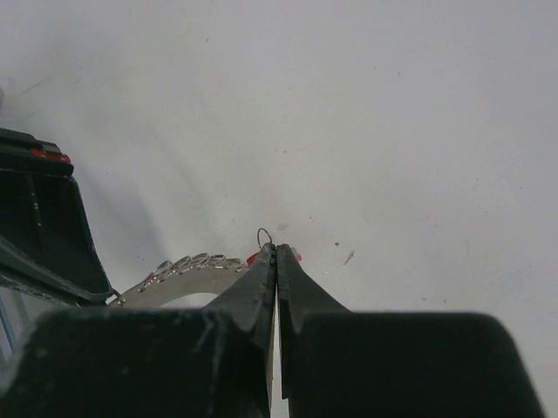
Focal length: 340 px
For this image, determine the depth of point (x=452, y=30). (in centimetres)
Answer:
38.9
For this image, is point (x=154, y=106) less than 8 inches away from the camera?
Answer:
no
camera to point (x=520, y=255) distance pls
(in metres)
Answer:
0.289
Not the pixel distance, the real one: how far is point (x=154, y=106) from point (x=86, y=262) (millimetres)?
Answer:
265
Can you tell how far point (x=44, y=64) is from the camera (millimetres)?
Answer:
437
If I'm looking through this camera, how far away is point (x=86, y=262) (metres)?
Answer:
0.177
